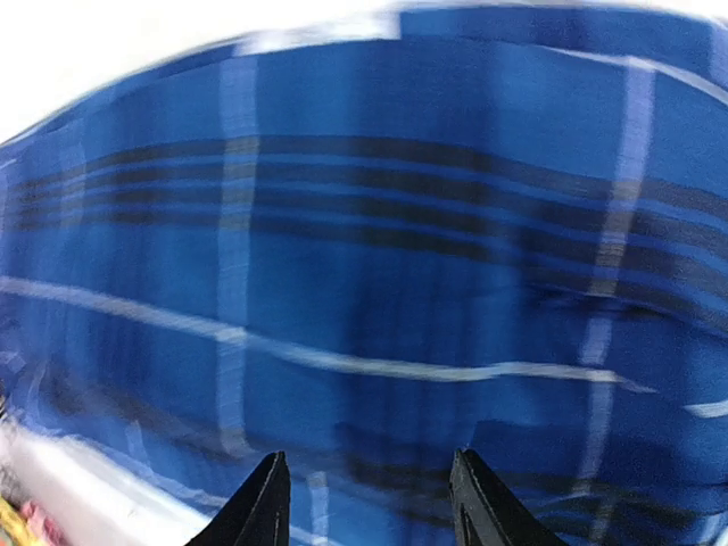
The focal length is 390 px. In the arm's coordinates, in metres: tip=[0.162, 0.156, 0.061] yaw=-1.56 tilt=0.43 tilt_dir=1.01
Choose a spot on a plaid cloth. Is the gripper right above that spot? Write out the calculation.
Plaid cloth: pixel (367, 258)
Spot straight below the gripper: (411, 399)
Offset right in the image ≈ -0.015 m
Offset up in the image ≈ 0.049 m
Image right, in the arm's axes = (cos(yaw), sin(yaw)) = (cos(-1.56), sin(-1.56)) = (0.011, -1.000)
Image up, in the arm's axes = (-sin(yaw), cos(yaw)) = (1.000, 0.011)
Move = offset right · image right + offset up · image up = -0.015 · (0.011, -1.000) + 0.049 · (1.000, 0.011) = (0.049, 0.016) m
New position = tip + move = (0.162, 0.156) + (0.049, 0.016) = (0.211, 0.172) m
Distance to move = √(0.049² + 0.016²) = 0.052 m
Lined up (within 0.02 m)? 0.052 ≥ 0.02, so no
